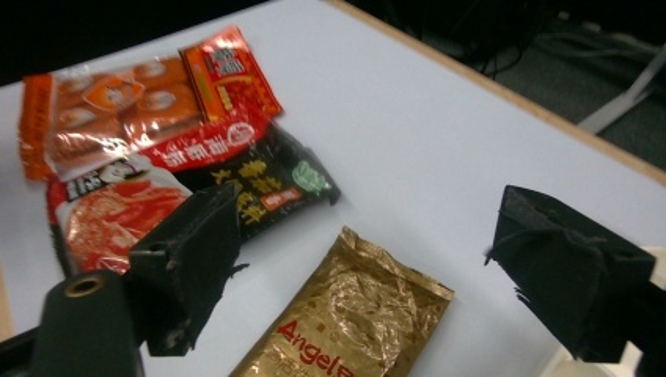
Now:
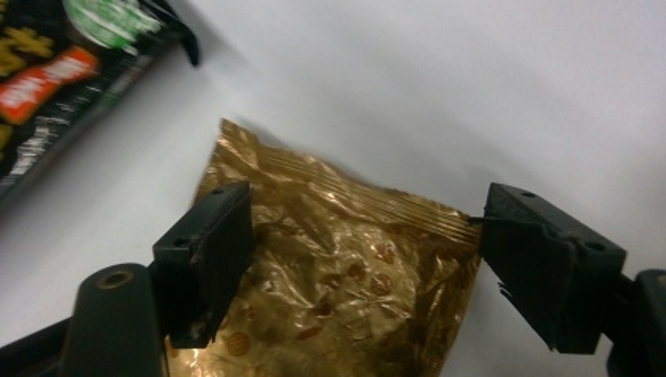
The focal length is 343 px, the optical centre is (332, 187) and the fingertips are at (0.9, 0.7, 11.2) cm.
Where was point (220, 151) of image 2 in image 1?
[339, 240]
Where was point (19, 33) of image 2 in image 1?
[270, 179]
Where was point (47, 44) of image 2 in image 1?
[279, 185]
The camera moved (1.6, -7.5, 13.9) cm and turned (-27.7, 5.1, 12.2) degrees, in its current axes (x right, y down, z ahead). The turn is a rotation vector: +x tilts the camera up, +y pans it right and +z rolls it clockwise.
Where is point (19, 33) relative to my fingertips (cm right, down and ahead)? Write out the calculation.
In image 1: (270, 179)
Lens distortion: small
With the camera's turn undone = (270, 179) rotated by (27.7, -5.1, -12.2) degrees = (207, 16)
Disparity in x = 207 - 19 = 188 px
Pixels from centre = 207 - 332 = -125 px
Depth = (focal length · move right - pixels from centre · move ahead) / disparity = (343 · 1.6 - (-125) · 13.9) / 188 = (548.8 - (-1737.5)) / 188 = 2286.3 / 188 = 12.2 cm
Right of the camera = (x - centre x) · depth / focal length = (19 - 332) · 12.2 / 343 = -11.1 cm
Down from the camera = (y - centre y) · depth / focal length = (33 - 187) · 12.2 / 343 = -5.5 cm
From the fingertips = (right, down, depth) - fingertips = (-11.1, -5.5, 12.2) - (0.9, 0.7, 11.2) = (-12.0, -6.2, 1.0) cm
Is that point where the fingertips would close? no
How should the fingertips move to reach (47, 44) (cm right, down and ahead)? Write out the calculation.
In image 1: (279, 185)
Lens distortion: small
With the camera's turn undone = (279, 185) rotated by (27.7, -5.1, -12.2) degrees = (220, 21)
Disparity in x = 220 - 47 = 173 px
Pixels from centre = 220 - 332 = -112 px
Depth = (focal length · move right - pixels from centre · move ahead) / disparity = (343 · 1.6 - (-112) · 13.9) / 173 = (548.8 - (-1556.8)) / 173 = 2105.6 / 173 = 12.2 cm
Right of the camera = (x - centre x) · depth / focal length = (47 - 332) · 12.2 / 343 = -10.1 cm
Down from the camera = (y - centre y) · depth / focal length = (44 - 187) · 12.2 / 343 = -5.1 cm
From the fingertips = (right, down, depth) - fingertips = (-10.1, -5.1, 12.2) - (0.9, 0.7, 11.2) = (-11.0, -5.8, 1.0) cm
Is that point where the fingertips would close? no
